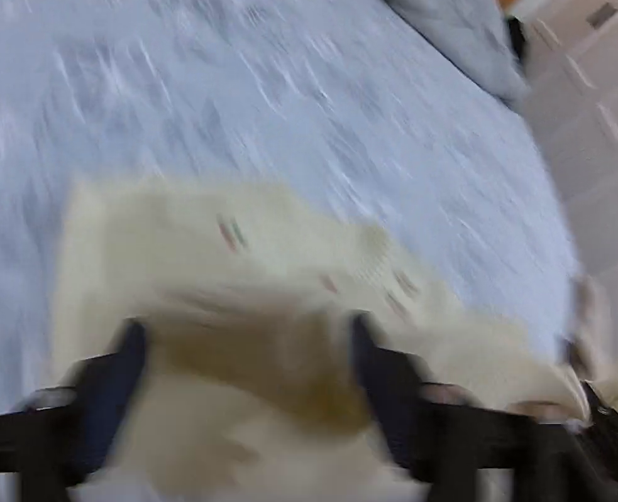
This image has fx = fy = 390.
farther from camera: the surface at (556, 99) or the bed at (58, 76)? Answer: The surface at (556, 99).
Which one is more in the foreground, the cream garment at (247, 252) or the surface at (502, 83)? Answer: The cream garment at (247, 252).
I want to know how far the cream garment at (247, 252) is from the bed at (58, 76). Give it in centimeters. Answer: 27.1 centimetres.
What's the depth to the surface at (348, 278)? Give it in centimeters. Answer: 41.5 centimetres.
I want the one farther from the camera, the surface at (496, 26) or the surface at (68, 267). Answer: The surface at (496, 26).
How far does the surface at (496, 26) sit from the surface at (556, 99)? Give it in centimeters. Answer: 79.2 centimetres.
